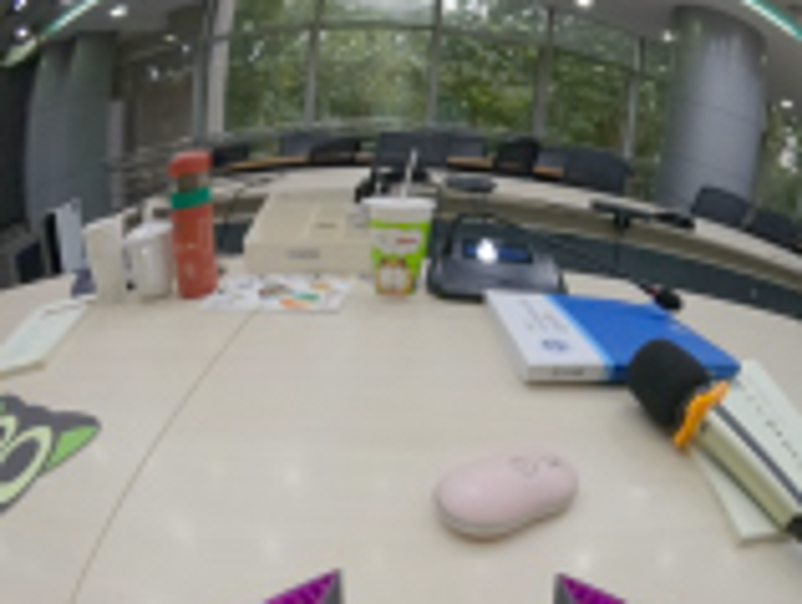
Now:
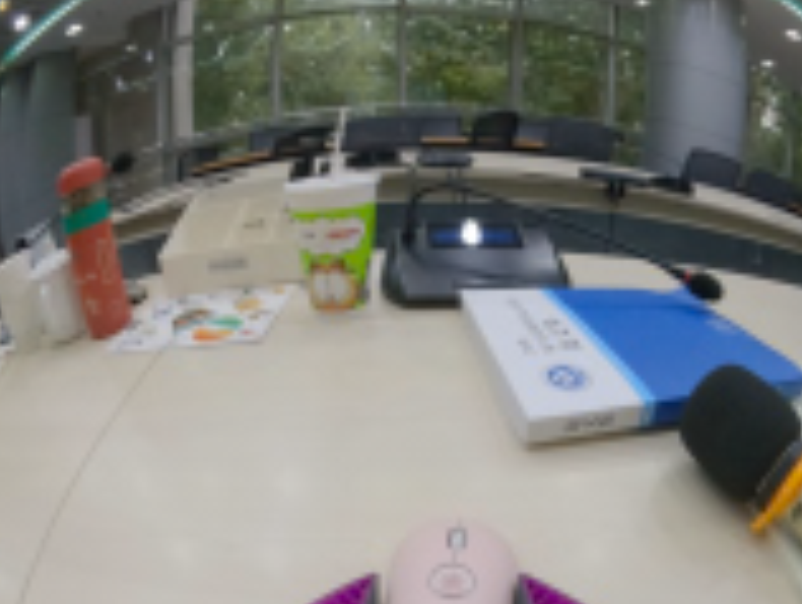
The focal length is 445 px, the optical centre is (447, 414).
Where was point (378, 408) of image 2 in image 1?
[429, 357]
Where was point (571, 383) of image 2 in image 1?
[557, 349]
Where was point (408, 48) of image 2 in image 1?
[439, 65]
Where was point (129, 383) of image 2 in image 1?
[231, 329]
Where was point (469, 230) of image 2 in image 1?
[493, 248]
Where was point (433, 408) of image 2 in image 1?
[466, 360]
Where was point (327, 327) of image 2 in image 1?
[386, 306]
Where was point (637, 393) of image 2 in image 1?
[600, 358]
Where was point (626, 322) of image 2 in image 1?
[604, 319]
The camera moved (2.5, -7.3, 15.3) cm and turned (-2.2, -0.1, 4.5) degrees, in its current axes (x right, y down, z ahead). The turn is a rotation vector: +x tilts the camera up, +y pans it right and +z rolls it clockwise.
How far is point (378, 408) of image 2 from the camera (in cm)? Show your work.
In image 1: (429, 357)
Lens distortion: small
With the camera's turn undone = (429, 357) rotated by (2.2, 0.1, -4.5) degrees = (425, 341)
Disparity in y = 341 - 408 = -67 px
Pixels from centre = 341 - 414 = -73 px
Depth = (focal length * move down - pixels from centre * move ahead) / disparity = (445 * (-7.3) - (-73) * 15.3) / (-67) = (-3248.5 - (-1116.9)) / (-67) = -2131.6 / (-67) = 31.8 cm
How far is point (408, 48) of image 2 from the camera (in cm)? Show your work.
In image 1: (439, 65)
Lens distortion: too large to triangulate
Depth by eye ≈ 348.9 cm
